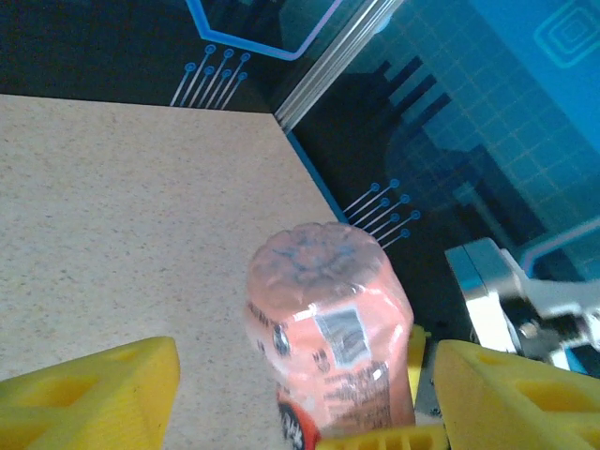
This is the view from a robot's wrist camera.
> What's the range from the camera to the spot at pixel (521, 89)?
55.0 centimeters.
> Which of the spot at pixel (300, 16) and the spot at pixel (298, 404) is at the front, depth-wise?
The spot at pixel (298, 404).
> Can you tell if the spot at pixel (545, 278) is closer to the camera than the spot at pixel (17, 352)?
No.
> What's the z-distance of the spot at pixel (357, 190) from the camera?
76.8 centimeters.
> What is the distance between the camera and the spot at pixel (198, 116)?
66.1 centimeters.
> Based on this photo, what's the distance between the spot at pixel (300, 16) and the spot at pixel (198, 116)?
24.7 centimeters.
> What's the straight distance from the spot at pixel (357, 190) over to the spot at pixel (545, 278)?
36.7 centimeters.
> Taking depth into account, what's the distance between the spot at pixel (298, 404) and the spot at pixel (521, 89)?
58.6 centimeters.
